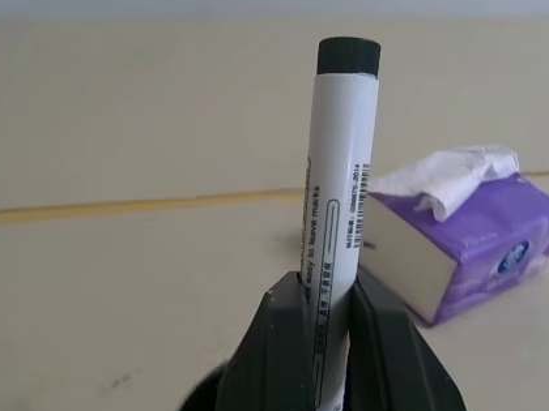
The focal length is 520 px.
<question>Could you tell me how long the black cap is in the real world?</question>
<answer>Looks like 0.5 inches.</answer>
